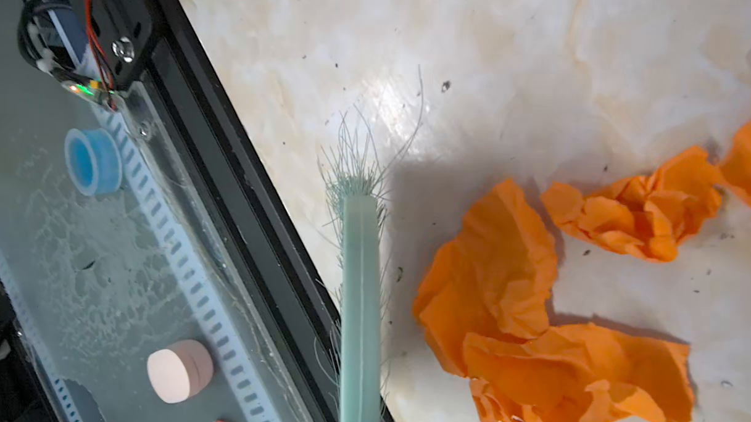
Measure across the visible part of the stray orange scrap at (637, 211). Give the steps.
Physical span ~ 2.9 cm
Opposite edges: (628, 178), (650, 260)
Span in the image = sqrt((650 - 628)**2 + (260 - 178)**2) = 85 px
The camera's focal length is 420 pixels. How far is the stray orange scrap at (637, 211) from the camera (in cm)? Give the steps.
Depth = focal length * physical span / span in the image = 420 * 2.9 / 85 = 14.3 cm
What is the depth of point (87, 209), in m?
0.384
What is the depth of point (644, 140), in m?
0.151
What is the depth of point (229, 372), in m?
0.322
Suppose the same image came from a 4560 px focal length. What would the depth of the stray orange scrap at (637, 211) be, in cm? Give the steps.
Depth = focal length * physical span / span in the image = 4560 * 2.9 / 85 = 155.6 cm
